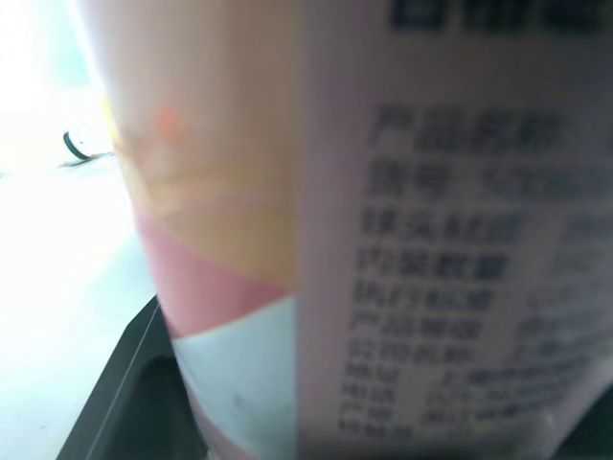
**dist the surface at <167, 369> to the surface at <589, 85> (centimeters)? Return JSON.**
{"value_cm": 7.0}

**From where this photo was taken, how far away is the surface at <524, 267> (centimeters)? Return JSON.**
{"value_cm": 4.5}

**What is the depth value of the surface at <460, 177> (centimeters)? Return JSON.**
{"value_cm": 4.1}

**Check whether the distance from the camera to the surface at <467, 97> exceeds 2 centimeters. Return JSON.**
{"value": true}

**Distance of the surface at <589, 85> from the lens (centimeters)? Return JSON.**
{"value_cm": 3.8}

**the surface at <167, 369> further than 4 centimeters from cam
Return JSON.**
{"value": true}

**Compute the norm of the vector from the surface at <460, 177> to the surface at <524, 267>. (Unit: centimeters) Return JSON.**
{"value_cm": 1.5}

